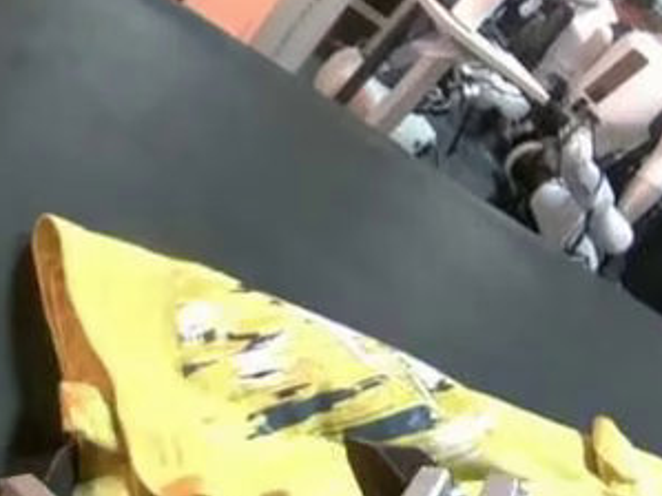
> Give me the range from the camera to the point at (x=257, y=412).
0.260 meters
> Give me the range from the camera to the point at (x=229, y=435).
0.253 meters
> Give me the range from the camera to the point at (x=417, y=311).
0.469 meters
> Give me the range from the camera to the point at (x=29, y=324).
0.236 meters
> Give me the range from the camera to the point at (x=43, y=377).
0.225 meters
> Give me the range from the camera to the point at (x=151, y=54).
0.449 meters
